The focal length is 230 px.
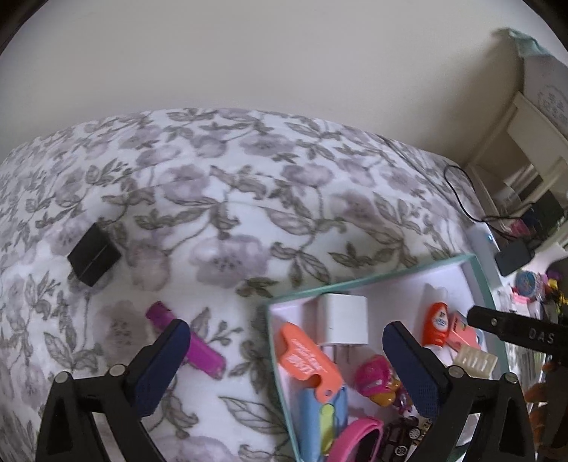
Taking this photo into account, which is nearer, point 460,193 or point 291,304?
point 291,304

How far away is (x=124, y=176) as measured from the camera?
250mm

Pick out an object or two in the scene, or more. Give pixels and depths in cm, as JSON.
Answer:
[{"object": "shallow teal-rimmed box lid", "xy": [480, 274], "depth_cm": 22.8}, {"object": "black cube", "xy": [94, 255], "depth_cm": 16.3}, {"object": "white charger", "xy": [341, 321], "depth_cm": 17.0}, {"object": "bedcover", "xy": [224, 198], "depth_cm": 24.6}, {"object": "orange bottle", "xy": [437, 323], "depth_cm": 18.7}, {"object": "purple stick", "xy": [201, 353], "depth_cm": 15.6}]

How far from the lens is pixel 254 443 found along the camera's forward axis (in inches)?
5.00

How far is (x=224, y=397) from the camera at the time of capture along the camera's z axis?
0.482 ft

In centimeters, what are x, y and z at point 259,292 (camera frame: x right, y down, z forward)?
(-2.2, 5.5, 20.1)

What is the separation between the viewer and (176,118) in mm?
333

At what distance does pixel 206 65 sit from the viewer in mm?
306

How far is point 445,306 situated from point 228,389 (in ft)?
0.764

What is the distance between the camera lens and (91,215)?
21.0 centimetres

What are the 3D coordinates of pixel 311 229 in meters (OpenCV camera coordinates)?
(0.029, -0.001, 0.244)

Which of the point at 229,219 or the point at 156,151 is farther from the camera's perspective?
the point at 156,151

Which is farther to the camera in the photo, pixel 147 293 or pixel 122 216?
pixel 122 216

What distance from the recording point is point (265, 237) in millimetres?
233

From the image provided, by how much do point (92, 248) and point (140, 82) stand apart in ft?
1.098

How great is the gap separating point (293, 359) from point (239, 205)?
0.163 m

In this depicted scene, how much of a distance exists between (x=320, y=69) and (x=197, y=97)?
0.718ft

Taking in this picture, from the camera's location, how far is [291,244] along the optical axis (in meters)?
0.233
